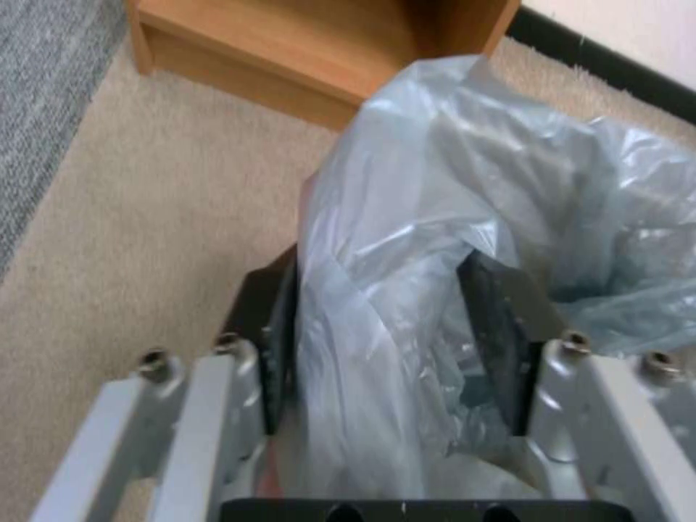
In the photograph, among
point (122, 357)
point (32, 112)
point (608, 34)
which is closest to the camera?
point (122, 357)

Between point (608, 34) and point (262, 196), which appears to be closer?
point (262, 196)

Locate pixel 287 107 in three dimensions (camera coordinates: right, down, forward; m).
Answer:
(-0.078, -0.149, 0.459)

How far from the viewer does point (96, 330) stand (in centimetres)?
31.0

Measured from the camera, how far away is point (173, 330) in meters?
0.33

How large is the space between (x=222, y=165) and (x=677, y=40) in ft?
2.92

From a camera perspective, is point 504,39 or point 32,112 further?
point 504,39

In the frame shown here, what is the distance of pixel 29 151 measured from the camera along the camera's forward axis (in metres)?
0.36

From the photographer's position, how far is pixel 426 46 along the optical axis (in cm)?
50.4

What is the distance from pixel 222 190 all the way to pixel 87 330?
0.546ft

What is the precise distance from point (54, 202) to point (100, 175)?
0.04 metres

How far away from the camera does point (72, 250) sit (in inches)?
13.21

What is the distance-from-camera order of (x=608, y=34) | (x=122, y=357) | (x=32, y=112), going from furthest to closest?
(x=608, y=34) > (x=32, y=112) > (x=122, y=357)

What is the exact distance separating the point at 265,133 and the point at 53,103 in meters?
0.23

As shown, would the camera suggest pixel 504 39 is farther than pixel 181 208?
Yes

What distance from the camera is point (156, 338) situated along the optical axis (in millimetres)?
321

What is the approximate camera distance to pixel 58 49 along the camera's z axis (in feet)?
1.35

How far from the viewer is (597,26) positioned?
0.69m

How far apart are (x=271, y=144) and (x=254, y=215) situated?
8.2 cm

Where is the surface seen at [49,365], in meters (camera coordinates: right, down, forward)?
(-0.244, 0.065, 0.286)

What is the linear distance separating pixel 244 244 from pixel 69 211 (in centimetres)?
17.1

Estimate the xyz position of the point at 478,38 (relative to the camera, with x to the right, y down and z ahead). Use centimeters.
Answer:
(14.6, -18.7, 39.3)

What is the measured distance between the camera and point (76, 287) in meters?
0.32
